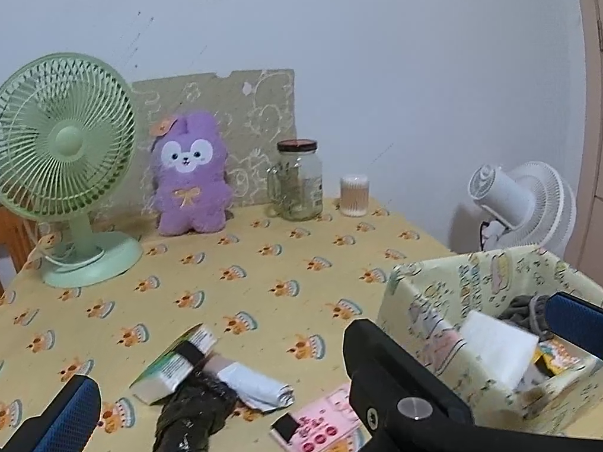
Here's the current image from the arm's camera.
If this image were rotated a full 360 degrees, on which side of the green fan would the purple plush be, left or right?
right

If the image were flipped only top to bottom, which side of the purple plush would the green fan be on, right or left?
left

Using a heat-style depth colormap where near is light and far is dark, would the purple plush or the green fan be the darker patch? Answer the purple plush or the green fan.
the purple plush

